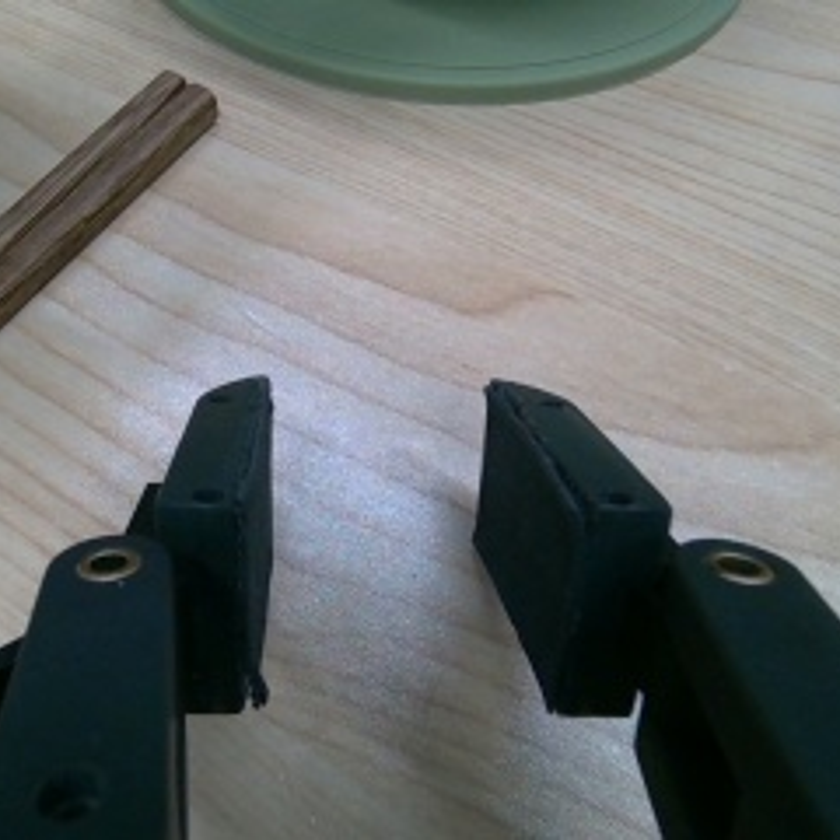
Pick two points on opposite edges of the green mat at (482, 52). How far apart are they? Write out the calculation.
Real size ≈ 10.2 cm
Edge pixels: (236, 52), (694, 52)
Size in pixels = 694 - 236 = 458 px
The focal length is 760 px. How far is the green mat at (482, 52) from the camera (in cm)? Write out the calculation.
Distance = focal length * real size / size in pixels = 760 * 10.2 / 458 = 16.9 cm
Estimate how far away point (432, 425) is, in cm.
12.0
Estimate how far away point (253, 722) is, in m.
0.10
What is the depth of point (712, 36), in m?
0.17
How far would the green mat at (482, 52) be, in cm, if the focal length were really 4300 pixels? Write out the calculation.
Distance = focal length * real size / size in pixels = 4300 * 10.2 / 458 = 95.8 cm
